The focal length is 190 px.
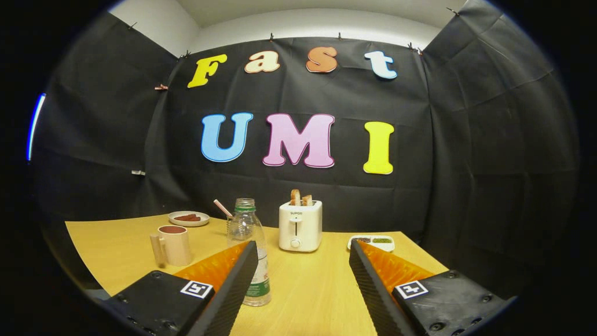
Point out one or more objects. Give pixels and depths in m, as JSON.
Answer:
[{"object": "bottle", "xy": [262, 270], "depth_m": 0.250}]

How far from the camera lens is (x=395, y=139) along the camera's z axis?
34.25 inches

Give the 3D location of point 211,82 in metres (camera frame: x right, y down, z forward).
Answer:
(-0.597, -0.658, 1.063)

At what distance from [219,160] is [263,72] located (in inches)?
25.90

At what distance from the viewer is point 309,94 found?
37.66 inches

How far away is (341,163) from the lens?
889mm

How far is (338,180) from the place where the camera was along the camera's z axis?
0.88 m

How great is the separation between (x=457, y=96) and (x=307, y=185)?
969 millimetres

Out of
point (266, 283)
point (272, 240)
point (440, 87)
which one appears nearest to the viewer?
point (266, 283)

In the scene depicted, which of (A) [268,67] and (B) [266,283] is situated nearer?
(B) [266,283]

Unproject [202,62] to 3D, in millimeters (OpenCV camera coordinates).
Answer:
(-752, -935, 1112)

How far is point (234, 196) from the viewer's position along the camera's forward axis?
3.103ft

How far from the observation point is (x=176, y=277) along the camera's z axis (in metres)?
0.07

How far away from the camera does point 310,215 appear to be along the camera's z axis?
1.738 ft

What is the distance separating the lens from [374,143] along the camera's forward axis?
0.88 metres

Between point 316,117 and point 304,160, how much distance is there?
10.33 inches

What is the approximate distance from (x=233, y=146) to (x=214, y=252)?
2.180ft

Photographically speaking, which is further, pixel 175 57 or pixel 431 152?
pixel 175 57
